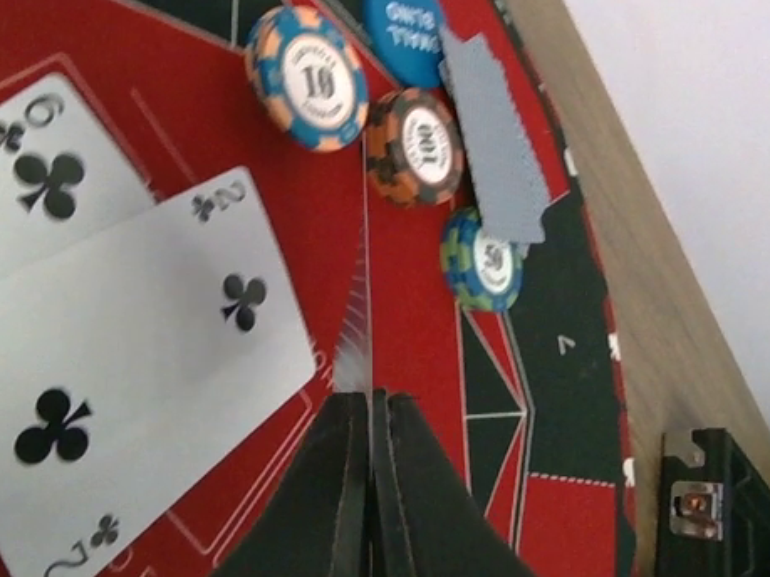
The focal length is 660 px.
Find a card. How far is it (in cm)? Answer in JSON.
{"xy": [84, 388], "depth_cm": 12.9}
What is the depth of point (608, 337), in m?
0.327
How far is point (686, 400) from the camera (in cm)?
39.7
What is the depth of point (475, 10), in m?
0.294
